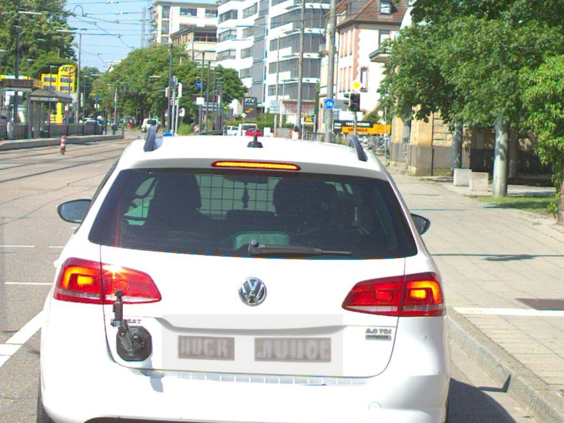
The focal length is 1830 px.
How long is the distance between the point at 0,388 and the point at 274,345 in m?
3.34

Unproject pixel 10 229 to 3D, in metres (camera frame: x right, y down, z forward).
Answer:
(-3.54, 0.23, 23.91)

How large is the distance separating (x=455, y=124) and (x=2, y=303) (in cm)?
4939

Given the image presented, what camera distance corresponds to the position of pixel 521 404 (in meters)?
10.3

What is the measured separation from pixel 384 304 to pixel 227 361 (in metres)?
0.65

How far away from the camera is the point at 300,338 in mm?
7165

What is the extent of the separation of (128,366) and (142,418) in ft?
1.00

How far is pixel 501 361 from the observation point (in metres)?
11.7

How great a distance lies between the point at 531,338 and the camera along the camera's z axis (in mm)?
12761

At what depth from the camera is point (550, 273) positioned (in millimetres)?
19393

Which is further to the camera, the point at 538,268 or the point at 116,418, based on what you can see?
the point at 538,268

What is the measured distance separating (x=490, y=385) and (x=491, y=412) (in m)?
1.07

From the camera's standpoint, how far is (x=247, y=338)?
7157mm

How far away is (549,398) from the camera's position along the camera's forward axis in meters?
9.79

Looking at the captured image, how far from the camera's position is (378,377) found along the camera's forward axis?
722cm

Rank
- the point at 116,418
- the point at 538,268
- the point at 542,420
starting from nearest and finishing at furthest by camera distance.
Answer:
the point at 116,418 < the point at 542,420 < the point at 538,268

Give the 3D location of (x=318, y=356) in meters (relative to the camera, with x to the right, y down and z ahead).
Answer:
(0.14, 0.56, 7.11)

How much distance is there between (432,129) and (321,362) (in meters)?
58.3

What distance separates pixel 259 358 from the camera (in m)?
7.16

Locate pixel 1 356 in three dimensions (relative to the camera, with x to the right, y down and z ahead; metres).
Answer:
(-1.74, 0.89, 11.37)

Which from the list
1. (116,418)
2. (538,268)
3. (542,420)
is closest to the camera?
(116,418)
